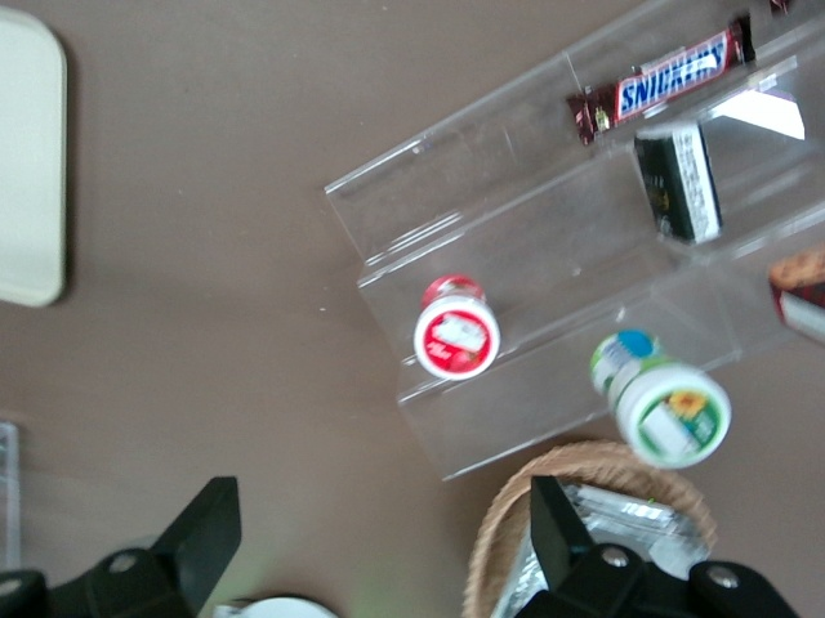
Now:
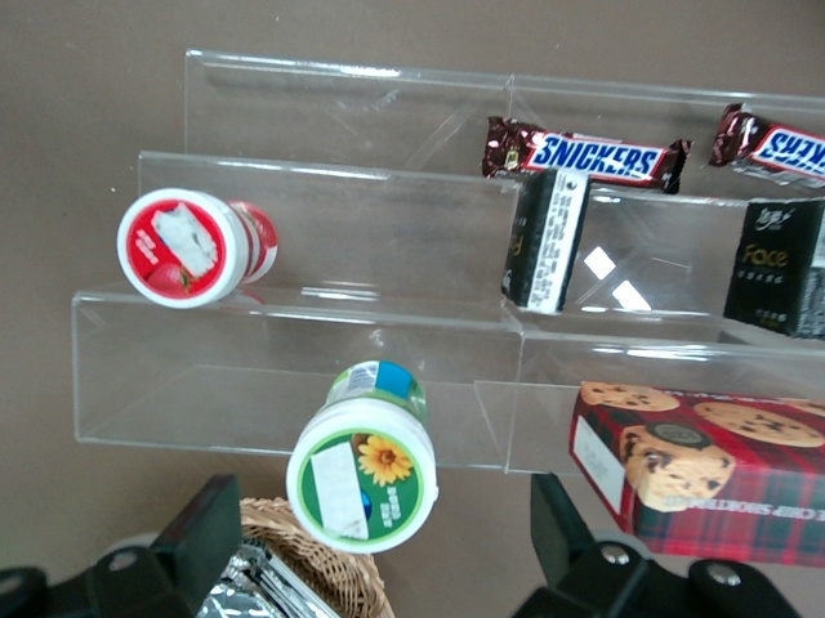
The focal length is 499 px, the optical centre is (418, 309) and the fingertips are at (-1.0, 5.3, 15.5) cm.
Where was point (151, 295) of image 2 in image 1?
[456, 377]
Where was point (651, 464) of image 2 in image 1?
out of view
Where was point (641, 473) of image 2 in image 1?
out of view
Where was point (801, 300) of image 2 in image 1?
out of view
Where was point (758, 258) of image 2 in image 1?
out of view
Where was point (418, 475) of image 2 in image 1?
[712, 400]
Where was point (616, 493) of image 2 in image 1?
out of view
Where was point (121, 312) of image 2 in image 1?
[437, 394]
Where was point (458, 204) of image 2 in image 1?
[590, 187]
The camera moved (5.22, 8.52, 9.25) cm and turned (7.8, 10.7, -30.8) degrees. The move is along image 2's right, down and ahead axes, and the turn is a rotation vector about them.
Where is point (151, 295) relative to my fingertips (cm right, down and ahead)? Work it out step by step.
In image 1: (456, 377)
Lens distortion: small
Corrected for the turn = (456, 377) rotated by (-7.8, -10.7, 30.8) degrees = (306, 431)
Shift in x = 306 - 151 = 155 px
Pixels from centre = 306 - 418 = -112 px
Depth = (focal length * move right - pixels from centre * move ahead) / shift = (499 * 5.22 - (-112) * 9.25) / 155 = (2604.78 - (-1036)) / 155 = 3640.78 / 155 = 23.5 cm
Right of the camera = (x - centre x) * depth / focal length = (151 - 418) * 23.5 / 499 = -12.6 cm
Down from the camera = (y - centre y) * depth / focal length = (295 - 309) * 23.5 / 499 = -0.7 cm
From the fingertips = (right, down, depth) - fingertips = (-12.6, -0.7, 23.5) - (-1.0, 5.3, 15.5) = (-11.6, -6.0, 8.0) cm
Is that point where the fingertips would close? no
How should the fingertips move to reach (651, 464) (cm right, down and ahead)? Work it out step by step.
In image 1: out of view, so can't triangulate
Depth ~ 18.1 cm
Right of the camera = (x - centre x) * depth / focal length = (651 - 418) * 18.1 / 499 = 8.5 cm
Down from the camera = (y - centre y) * depth / focal length = (464 - 309) * 18.1 / 499 = 5.6 cm
From the fingertips = (right, down, depth) - fingertips = (8.5, 5.6, 18.1) - (-1.0, 5.3, 15.5) = (9.5, 0.3, 2.6) cm
Is that point where the fingertips would close? no
